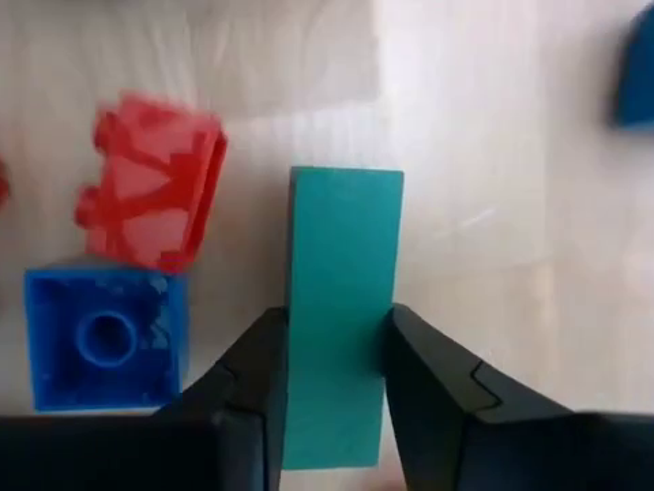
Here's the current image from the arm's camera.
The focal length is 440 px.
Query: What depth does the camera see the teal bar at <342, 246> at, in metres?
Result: 0.096 m.
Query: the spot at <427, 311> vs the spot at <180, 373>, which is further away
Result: The spot at <427, 311>.
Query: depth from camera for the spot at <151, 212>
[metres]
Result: 0.084 m.
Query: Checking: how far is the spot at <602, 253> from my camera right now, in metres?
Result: 0.136 m.
